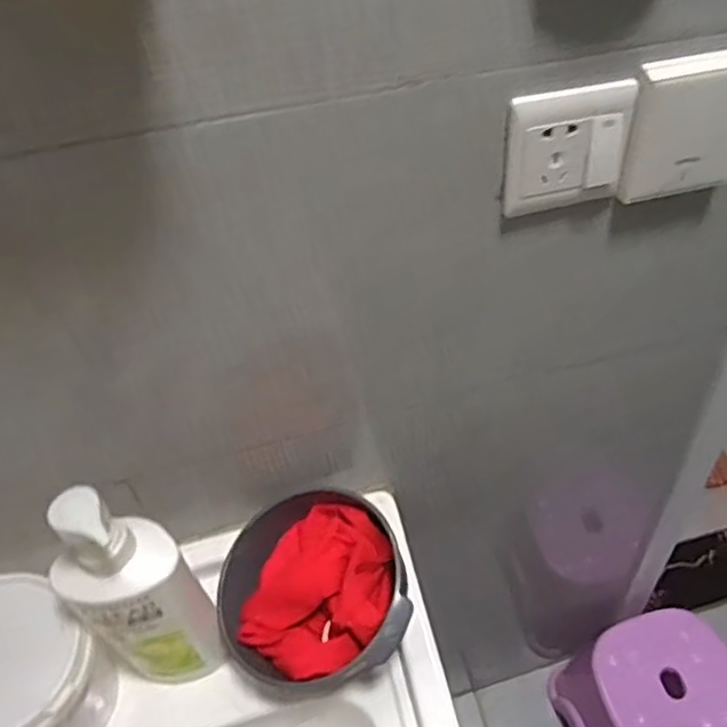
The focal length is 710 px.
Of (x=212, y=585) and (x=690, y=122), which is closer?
(x=690, y=122)

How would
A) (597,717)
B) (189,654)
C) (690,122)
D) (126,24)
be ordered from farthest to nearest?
(597,717) > (189,654) > (690,122) > (126,24)

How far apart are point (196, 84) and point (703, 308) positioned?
1.562ft

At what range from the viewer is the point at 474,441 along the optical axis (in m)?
0.704

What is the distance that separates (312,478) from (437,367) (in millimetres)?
166

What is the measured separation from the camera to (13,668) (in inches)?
22.43

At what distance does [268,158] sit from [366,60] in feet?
0.264

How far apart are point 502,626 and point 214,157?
120.1 centimetres

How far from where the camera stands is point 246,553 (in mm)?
660

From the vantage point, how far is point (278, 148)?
425 mm

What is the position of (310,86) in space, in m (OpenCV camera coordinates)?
(-0.028, -0.153, 0.401)

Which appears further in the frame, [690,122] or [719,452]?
[719,452]

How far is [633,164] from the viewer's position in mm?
476

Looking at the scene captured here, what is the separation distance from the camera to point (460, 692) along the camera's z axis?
4.370ft

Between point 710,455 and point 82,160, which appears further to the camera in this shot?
point 710,455

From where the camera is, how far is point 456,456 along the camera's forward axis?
2.333 feet

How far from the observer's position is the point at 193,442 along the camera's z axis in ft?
2.048

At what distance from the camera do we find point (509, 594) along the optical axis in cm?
142.7

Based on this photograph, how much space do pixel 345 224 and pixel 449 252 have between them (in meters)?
0.086

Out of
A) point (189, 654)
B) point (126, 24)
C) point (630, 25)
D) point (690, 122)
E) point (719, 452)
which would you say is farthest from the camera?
point (719, 452)

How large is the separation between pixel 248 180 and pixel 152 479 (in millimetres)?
315

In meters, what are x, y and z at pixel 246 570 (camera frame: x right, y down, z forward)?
(-0.102, 0.187, 0.653)

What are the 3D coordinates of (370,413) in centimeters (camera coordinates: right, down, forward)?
(0.9, 4.5, 64.0)
